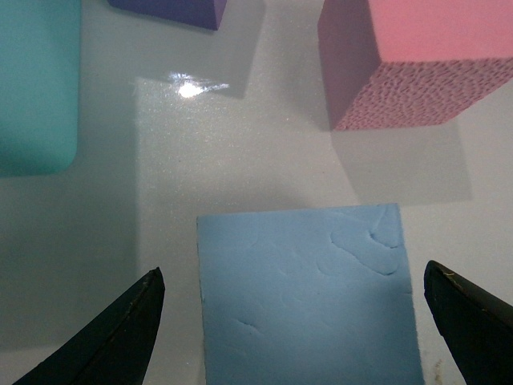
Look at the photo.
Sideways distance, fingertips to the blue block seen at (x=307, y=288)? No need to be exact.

right 5 millimetres

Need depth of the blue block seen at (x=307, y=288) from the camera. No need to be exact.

89 millimetres

